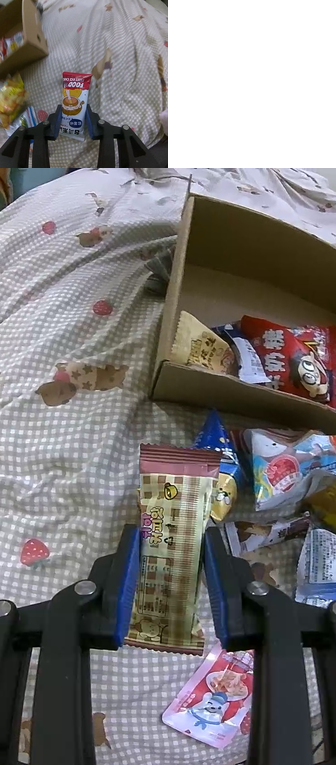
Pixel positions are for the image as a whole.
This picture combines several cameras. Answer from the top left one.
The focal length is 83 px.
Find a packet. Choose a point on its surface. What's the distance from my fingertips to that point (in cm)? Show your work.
Where the fingertips would meet: at (74, 108), depth ≈ 12.9 cm
Packet: at (74, 104), depth ≈ 10.5 cm
Ahead = object depth - fingertip depth = 10.5 - 12.9 = -2.4 cm
Right of the fingertips ≈ 0.1 cm
Down from the fingertips ≈ -1.2 cm
Total distance = √(ahead² + right² + down²) = √((-2.4)² + 0.1² + (-1.2)²) = 2.7 cm
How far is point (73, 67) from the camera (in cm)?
14.3
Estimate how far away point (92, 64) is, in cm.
13.5
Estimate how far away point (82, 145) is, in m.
0.11
